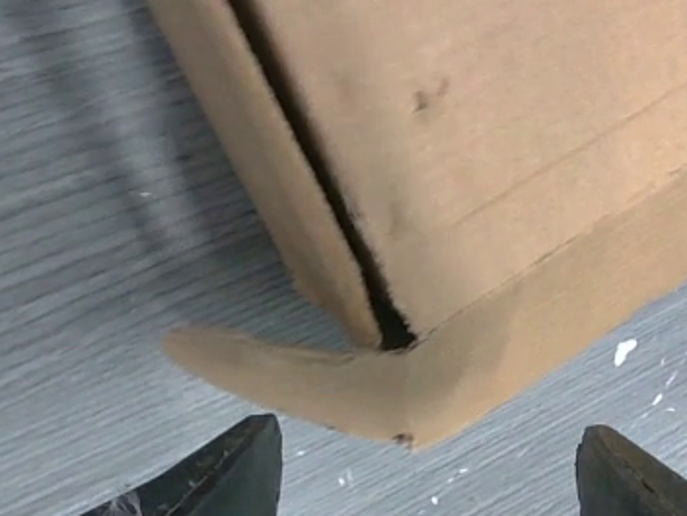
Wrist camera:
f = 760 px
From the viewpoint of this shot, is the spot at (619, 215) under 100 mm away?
no
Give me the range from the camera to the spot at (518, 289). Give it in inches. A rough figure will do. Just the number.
6
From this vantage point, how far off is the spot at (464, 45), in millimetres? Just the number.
132
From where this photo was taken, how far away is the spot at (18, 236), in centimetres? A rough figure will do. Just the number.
18
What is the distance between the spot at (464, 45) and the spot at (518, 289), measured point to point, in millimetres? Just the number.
47
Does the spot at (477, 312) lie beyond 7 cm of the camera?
yes
